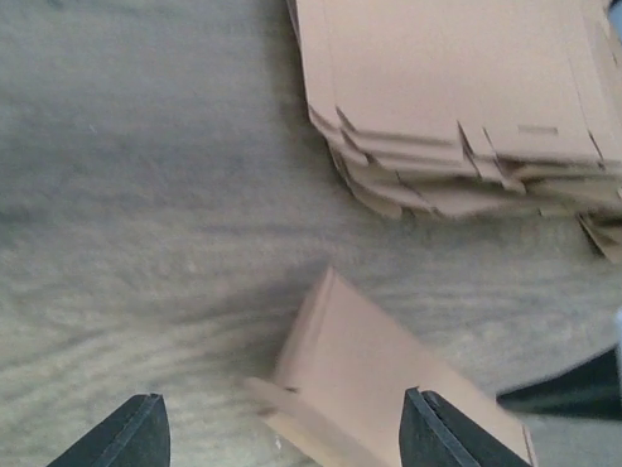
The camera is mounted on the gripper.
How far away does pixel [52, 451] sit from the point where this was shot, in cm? 27 cm
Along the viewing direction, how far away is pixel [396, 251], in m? 0.44 m
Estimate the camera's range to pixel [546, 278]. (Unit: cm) 51 cm
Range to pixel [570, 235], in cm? 55 cm
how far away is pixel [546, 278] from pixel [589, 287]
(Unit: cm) 6 cm
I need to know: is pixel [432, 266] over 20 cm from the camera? yes
